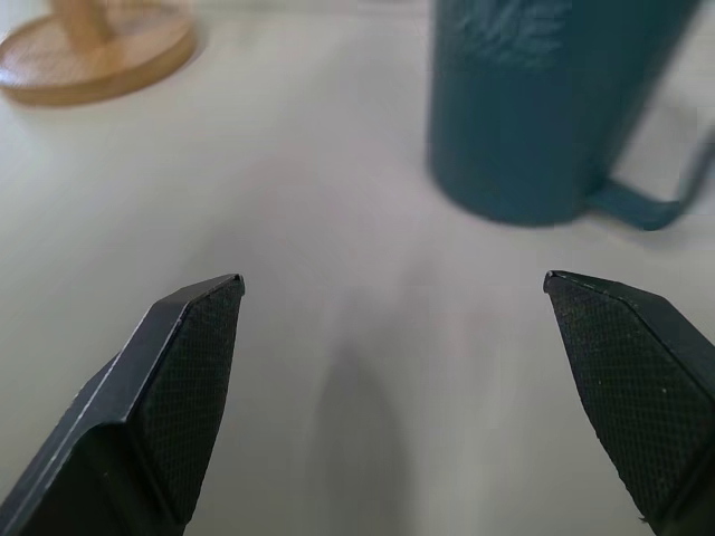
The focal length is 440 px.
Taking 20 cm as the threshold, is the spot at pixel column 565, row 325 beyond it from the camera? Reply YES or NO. NO
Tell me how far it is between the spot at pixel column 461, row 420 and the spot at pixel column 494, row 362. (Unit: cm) That's roughly 2.1 cm.
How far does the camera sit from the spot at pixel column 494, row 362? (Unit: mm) That's 133 mm.
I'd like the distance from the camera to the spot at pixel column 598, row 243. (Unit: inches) The spot at pixel column 598, row 243 sits about 6.3 in away.
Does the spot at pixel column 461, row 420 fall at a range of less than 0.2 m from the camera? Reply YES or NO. YES
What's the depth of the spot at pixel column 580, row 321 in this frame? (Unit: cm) Looks like 8.8 cm.
